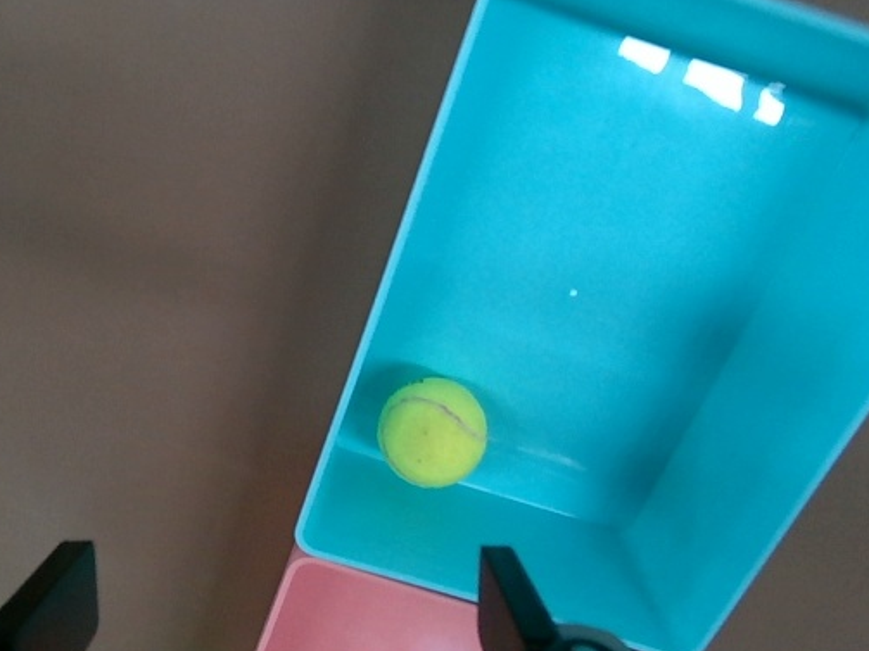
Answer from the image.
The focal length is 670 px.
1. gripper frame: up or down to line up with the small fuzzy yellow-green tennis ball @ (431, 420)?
down
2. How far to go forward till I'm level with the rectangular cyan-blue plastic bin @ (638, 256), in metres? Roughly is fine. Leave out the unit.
0.23
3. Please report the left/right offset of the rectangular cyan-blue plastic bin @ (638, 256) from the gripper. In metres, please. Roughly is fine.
right by 0.18
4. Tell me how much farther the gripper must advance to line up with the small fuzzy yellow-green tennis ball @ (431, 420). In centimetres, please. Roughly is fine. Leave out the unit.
20
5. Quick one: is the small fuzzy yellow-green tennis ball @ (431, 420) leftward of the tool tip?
No
